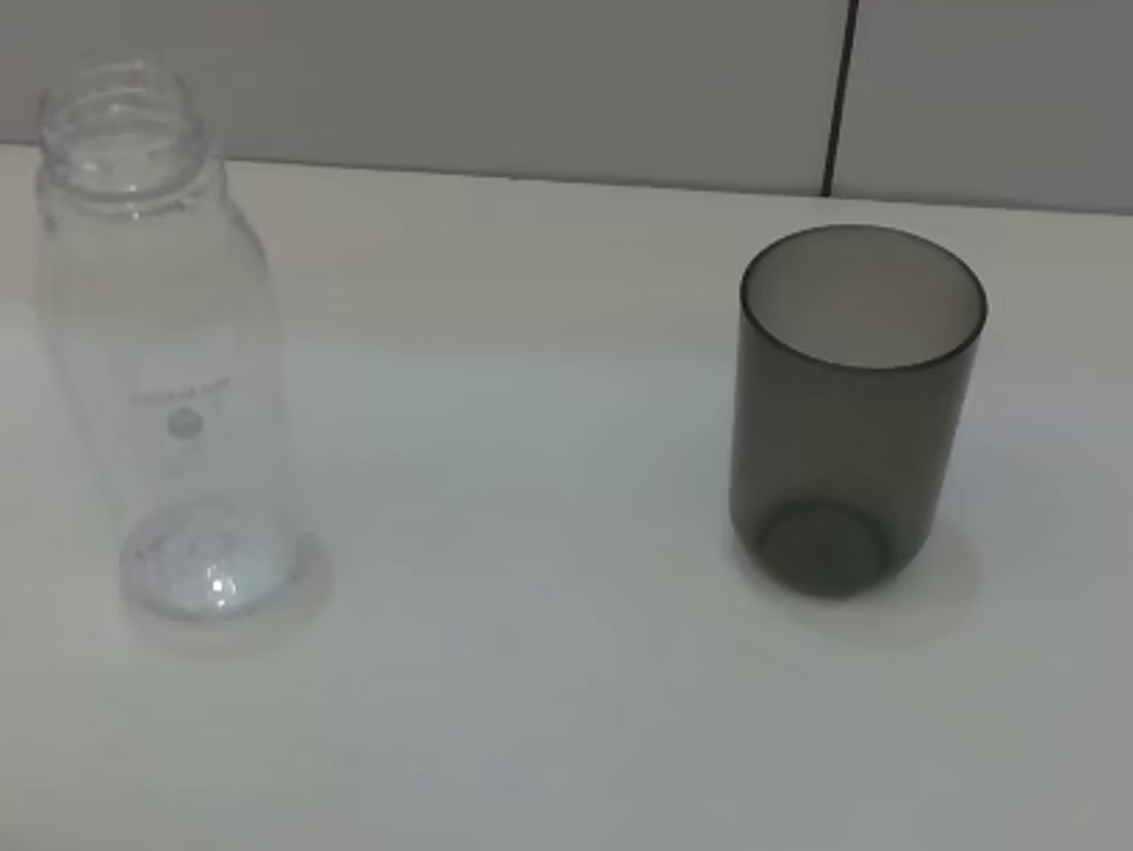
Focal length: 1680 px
Please determine how far apart the grey cup located at (854, 406) and the bottle located at (173, 356) are. Tell me briefly.
Around 18.9 centimetres, point to point.

Can you estimate how wide the grey cup located at (854, 406) actually is? Tell me briefly.
The grey cup located at (854, 406): about 6.5 centimetres.

Ignore everything else; how wide is the bottle located at (173, 356)? Tell me briefly.
About 6.0 centimetres.

Length of the grey cup located at (854, 406)? Tell me briefly.
It measures roughly 11.6 centimetres.

